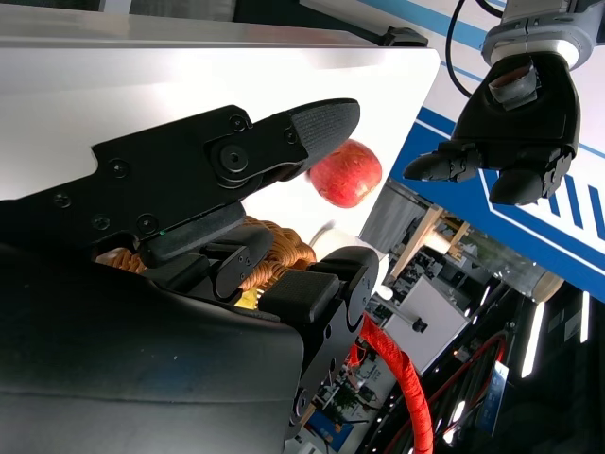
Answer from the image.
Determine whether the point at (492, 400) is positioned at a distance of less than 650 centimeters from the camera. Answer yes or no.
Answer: yes
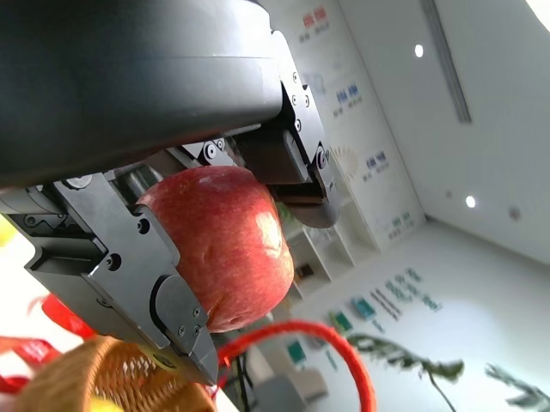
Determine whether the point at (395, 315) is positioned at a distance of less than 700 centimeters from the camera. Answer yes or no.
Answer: yes
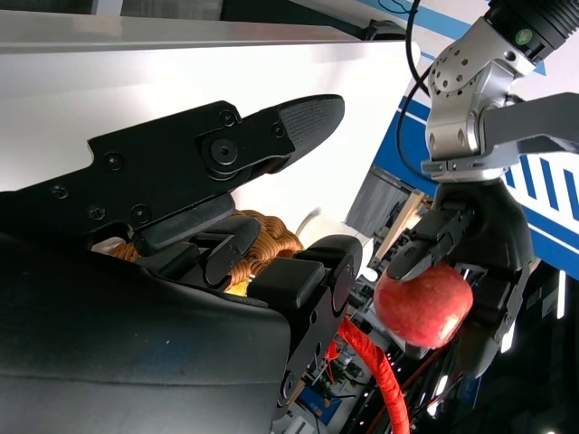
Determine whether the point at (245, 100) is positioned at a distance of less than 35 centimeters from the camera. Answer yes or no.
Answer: yes
